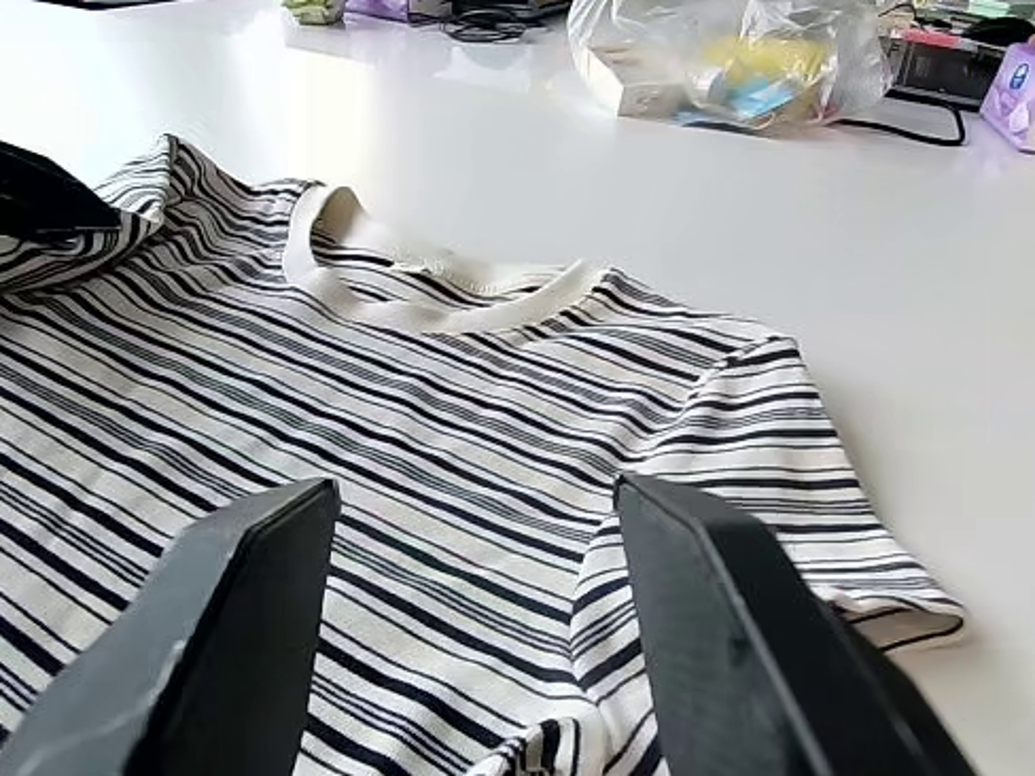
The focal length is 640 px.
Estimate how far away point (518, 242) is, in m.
0.349
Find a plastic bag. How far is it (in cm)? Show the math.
Pixel: (722, 26)
Edge pixels: (575, 1), (878, 42)
Size in pixels = sqrt((878 - 575)^2 + (42 - 1)^2) = 306 px
True size: about 26.4 cm
Distance from the camera = focal length * true size / size in pixels = 640 * 26.4 / 306 = 55.2 cm
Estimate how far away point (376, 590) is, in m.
0.170
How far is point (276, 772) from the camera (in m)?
0.078
